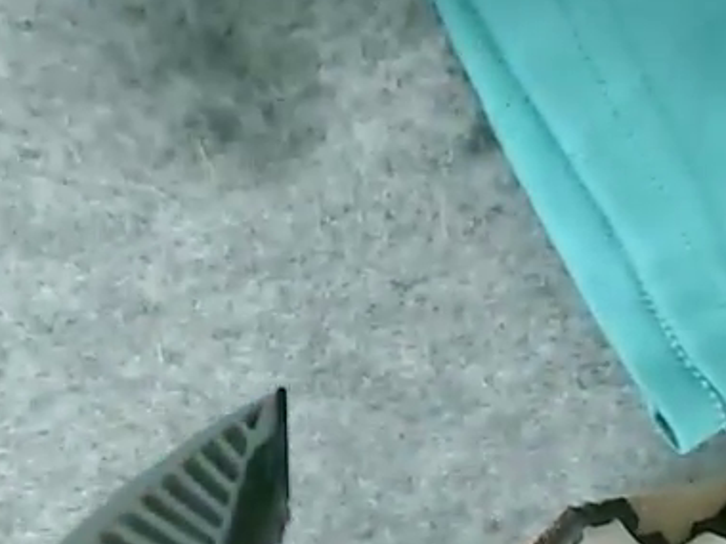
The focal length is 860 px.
Measured from the camera, the point at (383, 239) is 0.159 m away.
The point at (180, 210) appears at a camera distance of 0.147 m.
From the viewpoint of this photo, the point at (396, 100) is 0.144 m away.
Out of the point at (459, 537) and the point at (14, 126), closest to the camera is the point at (14, 126).
The point at (125, 197) sits 0.144 m from the camera.
Relative to the camera, the point at (136, 105) sits at a depth of 0.135 m.
